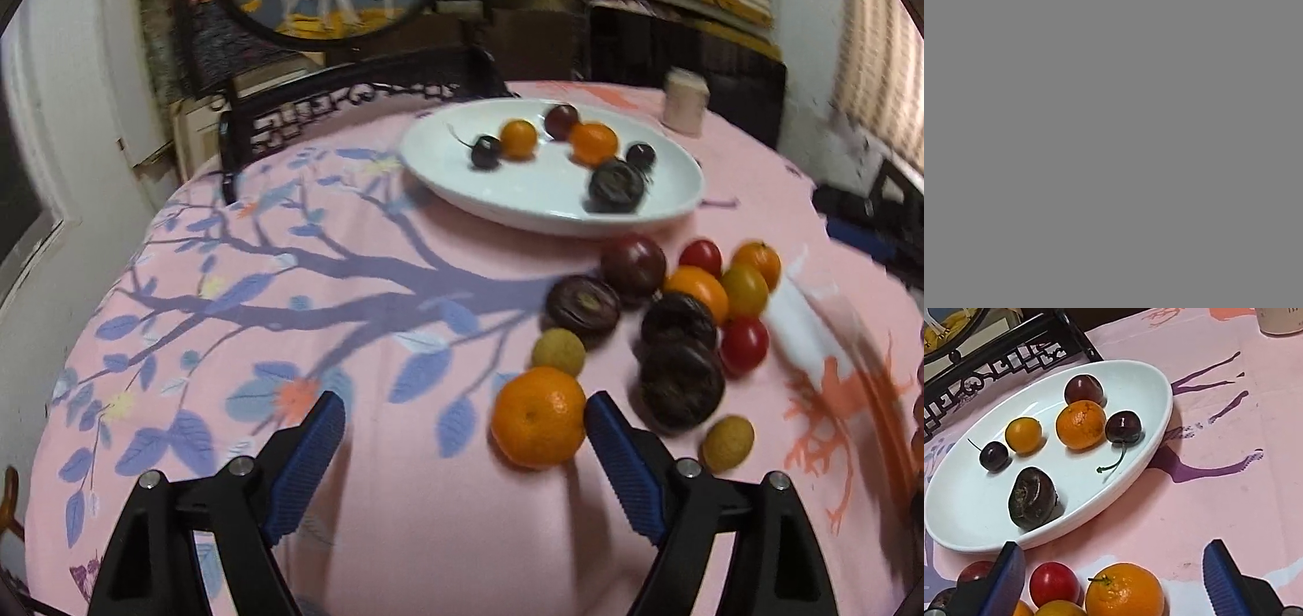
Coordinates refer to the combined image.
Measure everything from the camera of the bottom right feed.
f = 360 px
How far from the dark wrinkled fruit @ (1034, 506) is the white oval plate @ (971, 518)? A rough figure will do. Tell me briefly.
=> Just about 10 cm.
Can you tell how far the dark wrinkled fruit @ (1034, 506) is from the camera? A rough figure will do. Tell me briefly.
=> Maybe 24 cm.
Point (1185, 535) — depth? A rough figure will do. Tell me briefly.
=> Somewhere near 21 cm.
Please tell me the depth of the white oval plate @ (971, 518) as seen from the camera. A rough figure will do. Answer in a sentence.
=> It's roughly 31 cm from the lens.
Find out if point (1098, 340) is farther than 30 cm from the camera
Yes or no?
=> yes
Which of point (1170, 550) or point (1263, 602) is the shorter distance from the camera? Answer in a sentence.
=> Point (1263, 602) is in front.
